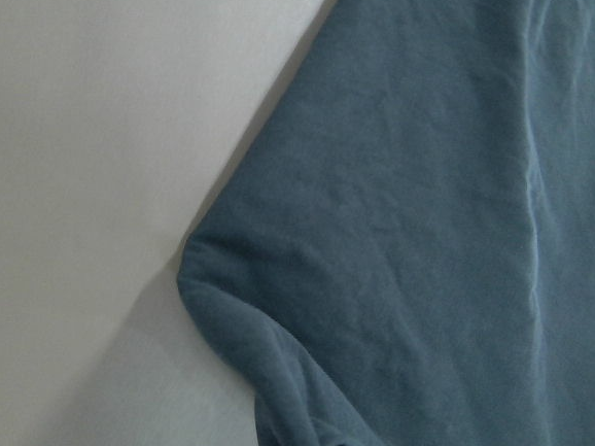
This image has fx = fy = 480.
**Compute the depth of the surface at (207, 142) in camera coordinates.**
roughly 202 millimetres

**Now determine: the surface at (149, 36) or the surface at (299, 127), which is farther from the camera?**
the surface at (299, 127)

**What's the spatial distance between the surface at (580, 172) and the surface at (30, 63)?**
roughly 342 millimetres

